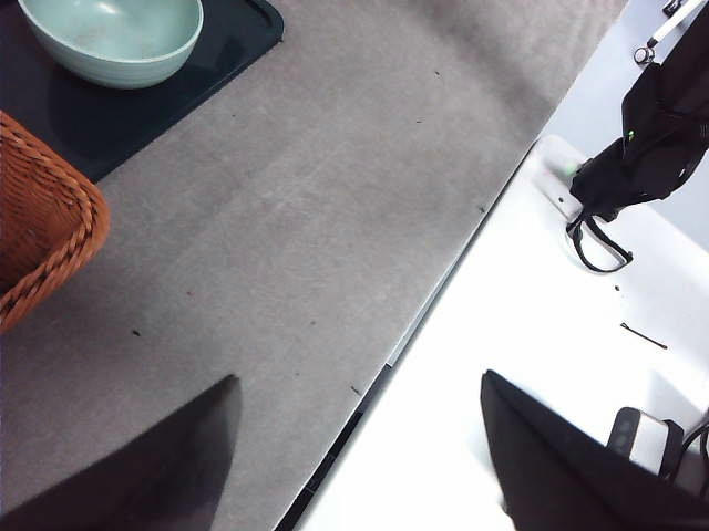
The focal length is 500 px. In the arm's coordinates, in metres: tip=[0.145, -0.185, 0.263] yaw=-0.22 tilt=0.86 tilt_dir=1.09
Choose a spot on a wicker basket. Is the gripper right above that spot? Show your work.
Wicker basket: at (55, 218)
Going straight down, the gripper lands at: (260, 469)
Gap right in the image ≈ -0.141 m
Gap up in the image ≈ 0.137 m
Image right, in the arm's axes = (cos(yaw), sin(yaw)) = (cos(-0.22), sin(-0.22)) = (0.976, -0.218)
Image up, in the arm's axes = (-sin(yaw), cos(yaw)) = (0.218, 0.976)
Move = gap right · image right + gap up · image up = -0.141 · (0.976, -0.218) + 0.137 · (0.218, 0.976) = (-0.108, 0.164) m
Target = tip + move = (0.145, -0.185) + (-0.108, 0.164) = (0.037, -0.021) m
Length of the move = √((-0.108)² + 0.164²) = 0.196 m
Lined up (within 0.02 m)? 0.196 ≥ 0.02, so no
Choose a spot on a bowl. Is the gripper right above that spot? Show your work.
Bowl: at (116, 43)
Going straight down, the gripper lands at: (260, 469)
Gap right in the image ≈ -0.145 m
Gap up in the image ≈ 0.320 m
Image right, in the arm's axes = (cos(yaw), sin(yaw)) = (cos(-0.22), sin(-0.22)) = (0.976, -0.218)
Image up, in the arm's axes = (-sin(yaw), cos(yaw)) = (0.218, 0.976)
Move = gap right · image right + gap up · image up = -0.145 · (0.976, -0.218) + 0.320 · (0.218, 0.976) = (-0.072, 0.344) m
Target = tip + move = (0.145, -0.185) + (-0.072, 0.344) = (0.073, 0.159) m
Length of the move = √((-0.072)² + 0.344²) = 0.351 m
Lined up (within 0.02 m)? 0.351 ≥ 0.02, so no
